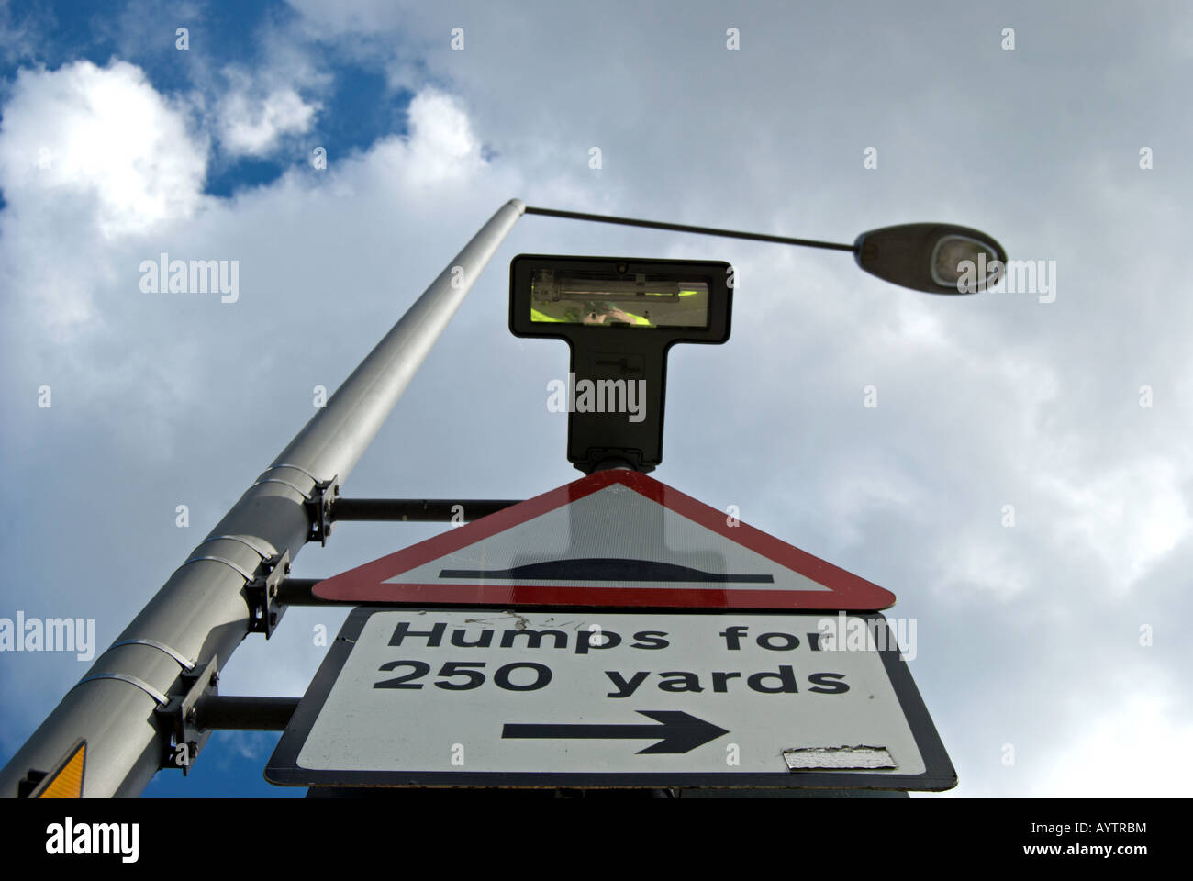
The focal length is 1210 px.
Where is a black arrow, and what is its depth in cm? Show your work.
Location: (666, 732)
Edge pixels: (501, 730), (728, 732)
Apparent size = sqrt((728 - 501)**2 + (732 - 730)**2) = 227 px
Physical size ~ 21.0 cm
Depth = focal length * physical size / apparent size = 1210 * 21.0 / 227 = 111.9 cm
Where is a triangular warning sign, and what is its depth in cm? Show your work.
Location: (607, 556)
Edge pixels: (315, 585), (893, 595)
Apparent size = sqrt((893 - 315)**2 + (595 - 585)**2) = 578 px
Physical size ~ 68.9 cm
Depth = focal length * physical size / apparent size = 1210 * 68.9 / 578 = 144.2 cm
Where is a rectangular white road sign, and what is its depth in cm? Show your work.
Location: (609, 703)
Edge pixels: (299, 703), (925, 713)
Apparent size = sqrt((925 - 299)**2 + (713 - 703)**2) = 626 px
Physical size ~ 59.7 cm
Depth = focal length * physical size / apparent size = 1210 * 59.7 / 626 = 115.4 cm
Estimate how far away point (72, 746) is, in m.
1.096
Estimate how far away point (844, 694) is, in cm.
118.8
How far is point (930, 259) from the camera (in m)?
1.679
